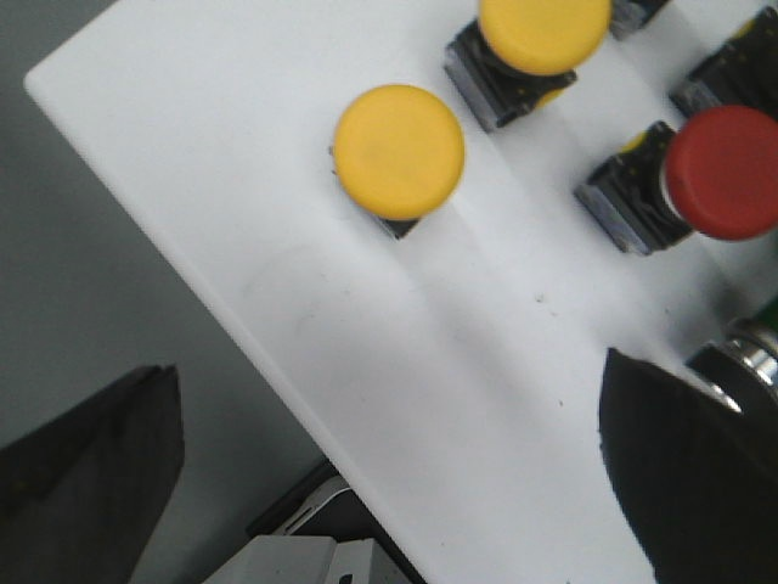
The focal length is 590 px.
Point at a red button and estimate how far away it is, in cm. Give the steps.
Position in the image: (722, 157)
Edge pixels: (721, 107), (721, 237)
Size in the image = 237 - 107 = 130 px
Physical size: about 3.7 cm
Distance from the camera = focal length * physical size / size in the image = 590 * 3.7 / 130 = 16.8 cm
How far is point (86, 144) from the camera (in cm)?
23.9
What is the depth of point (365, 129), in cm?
16.8
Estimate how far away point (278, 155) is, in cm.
24.2
